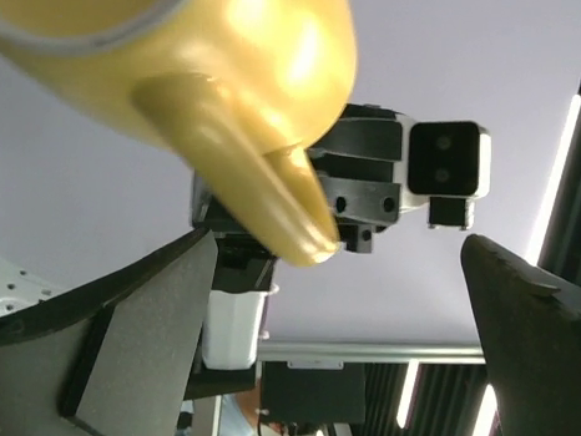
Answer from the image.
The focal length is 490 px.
What side-to-side motion aligns the claw with the mug at column 176, row 5?
=> Left: 2.7 centimetres.
Would the gripper have to move left or right to meet the handle at column 271, row 192?
=> Left.
